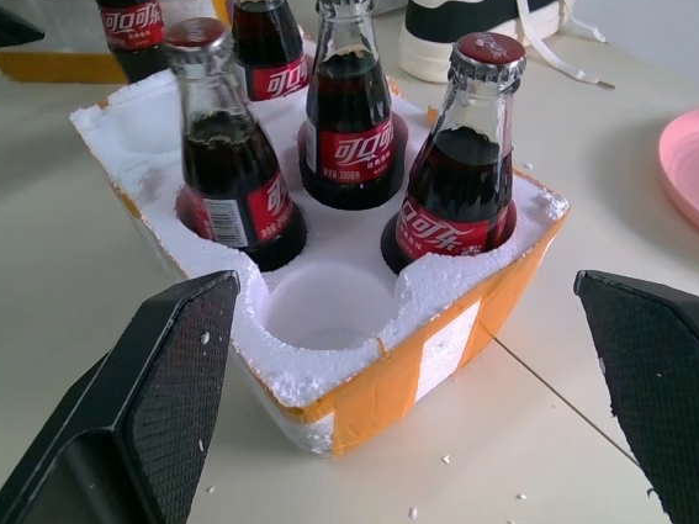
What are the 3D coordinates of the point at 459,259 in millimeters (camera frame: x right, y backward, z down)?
(50, -225, -1)

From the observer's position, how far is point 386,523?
24.1 centimetres

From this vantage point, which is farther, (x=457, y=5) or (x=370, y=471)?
(x=457, y=5)

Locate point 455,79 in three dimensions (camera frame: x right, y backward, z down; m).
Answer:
(0.042, -0.191, -0.072)

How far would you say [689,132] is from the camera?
17.03 inches

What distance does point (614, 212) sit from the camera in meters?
0.377

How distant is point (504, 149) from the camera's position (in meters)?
0.212

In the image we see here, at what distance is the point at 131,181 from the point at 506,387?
244 millimetres

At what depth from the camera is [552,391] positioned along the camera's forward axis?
285 mm

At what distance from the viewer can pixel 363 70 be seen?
0.806ft

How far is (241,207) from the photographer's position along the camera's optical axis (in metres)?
0.233

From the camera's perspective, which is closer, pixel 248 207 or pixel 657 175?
pixel 248 207

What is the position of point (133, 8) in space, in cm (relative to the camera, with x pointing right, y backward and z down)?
(-17.4, -38.2, -20.5)

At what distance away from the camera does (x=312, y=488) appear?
0.251 meters

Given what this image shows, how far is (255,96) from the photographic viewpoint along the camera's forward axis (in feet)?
1.039

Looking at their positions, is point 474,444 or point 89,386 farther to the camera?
point 474,444

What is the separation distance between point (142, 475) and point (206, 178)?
0.590 ft

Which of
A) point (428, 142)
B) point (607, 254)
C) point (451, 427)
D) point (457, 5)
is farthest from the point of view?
point (457, 5)

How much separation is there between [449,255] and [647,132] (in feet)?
1.045

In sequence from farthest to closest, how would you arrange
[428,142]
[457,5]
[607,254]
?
[457,5], [607,254], [428,142]

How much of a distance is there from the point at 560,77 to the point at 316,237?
0.368 metres

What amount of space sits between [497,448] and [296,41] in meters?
0.277

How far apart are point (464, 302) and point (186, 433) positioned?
163mm
